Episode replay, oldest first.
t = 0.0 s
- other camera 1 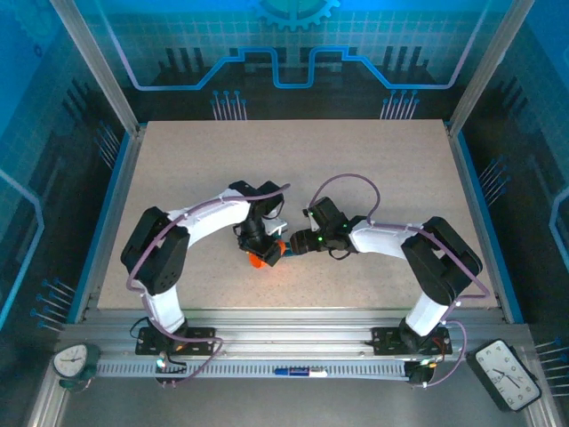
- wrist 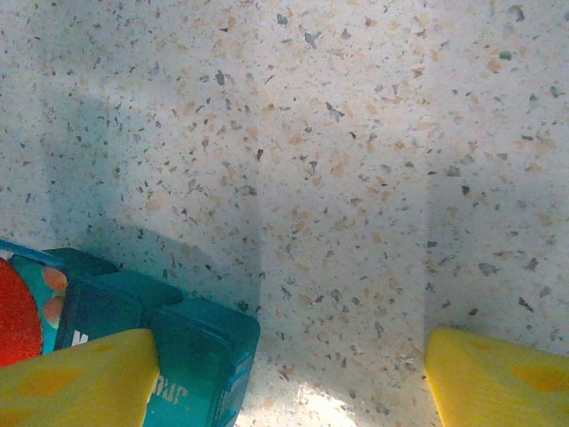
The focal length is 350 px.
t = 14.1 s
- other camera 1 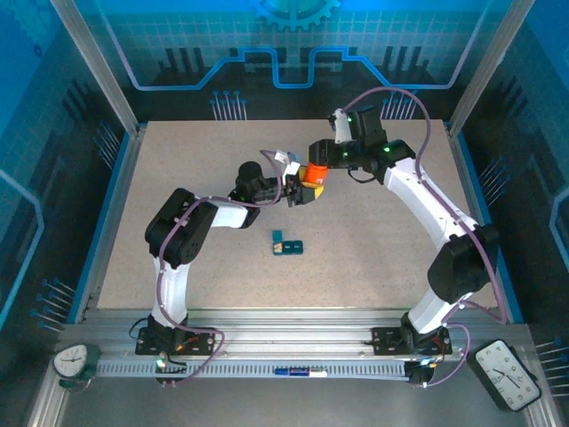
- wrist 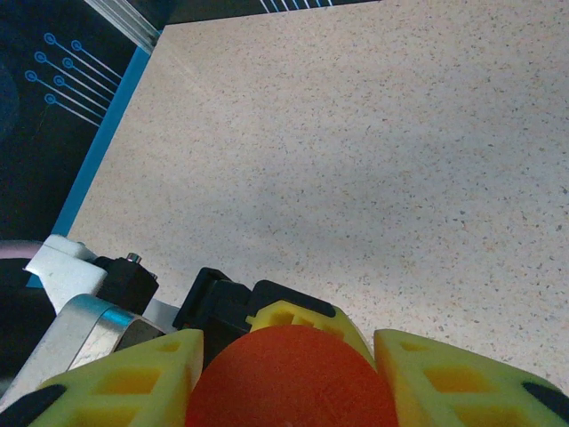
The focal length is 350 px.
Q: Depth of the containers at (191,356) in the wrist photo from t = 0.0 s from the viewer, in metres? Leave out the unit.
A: 0.092
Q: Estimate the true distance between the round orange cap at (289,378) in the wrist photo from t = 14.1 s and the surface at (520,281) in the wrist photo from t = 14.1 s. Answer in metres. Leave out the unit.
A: 0.280
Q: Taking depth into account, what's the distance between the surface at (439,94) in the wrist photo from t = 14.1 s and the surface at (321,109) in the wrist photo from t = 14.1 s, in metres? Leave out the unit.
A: 0.135
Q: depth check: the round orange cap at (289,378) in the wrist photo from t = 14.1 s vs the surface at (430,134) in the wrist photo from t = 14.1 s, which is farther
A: surface at (430,134) in the wrist photo from t = 14.1 s
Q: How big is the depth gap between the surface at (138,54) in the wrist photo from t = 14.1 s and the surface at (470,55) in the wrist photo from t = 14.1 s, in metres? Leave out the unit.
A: 0.353
